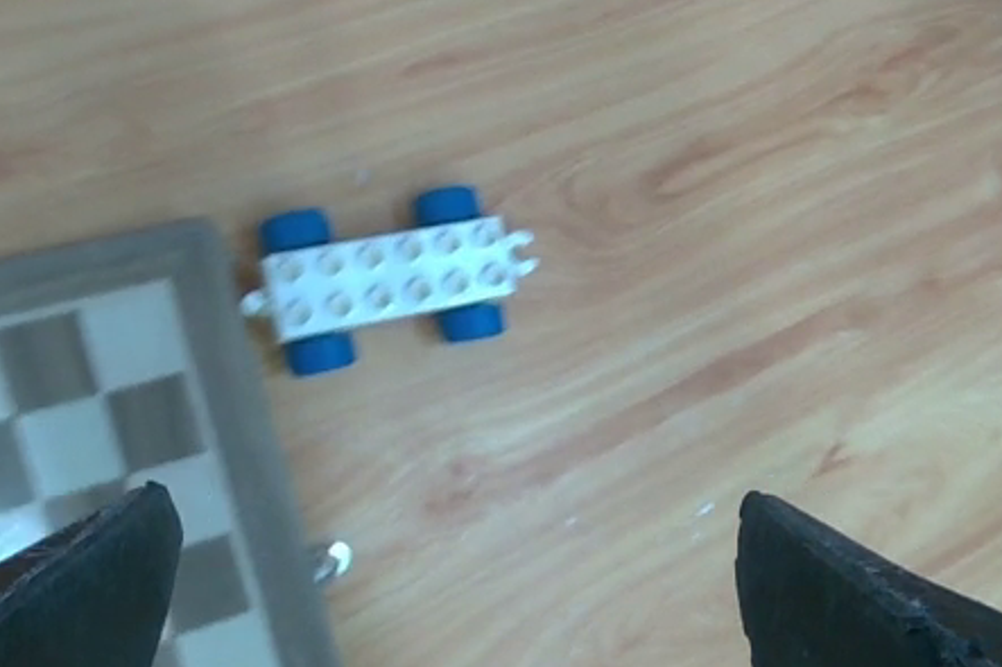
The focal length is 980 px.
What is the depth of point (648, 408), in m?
0.45
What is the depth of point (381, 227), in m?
0.41
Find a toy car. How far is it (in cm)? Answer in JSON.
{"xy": [446, 267], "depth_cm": 38.7}
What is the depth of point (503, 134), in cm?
42.6
